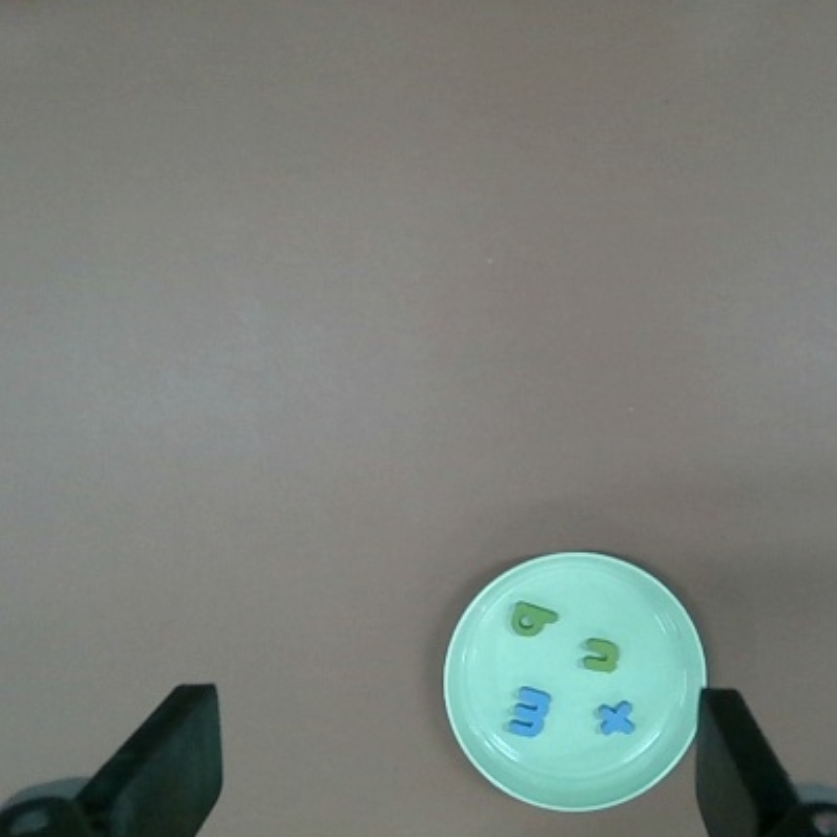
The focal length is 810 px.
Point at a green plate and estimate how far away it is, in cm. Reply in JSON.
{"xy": [576, 775], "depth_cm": 63.4}
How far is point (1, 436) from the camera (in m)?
0.632
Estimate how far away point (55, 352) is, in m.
0.633
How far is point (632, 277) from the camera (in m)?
0.641
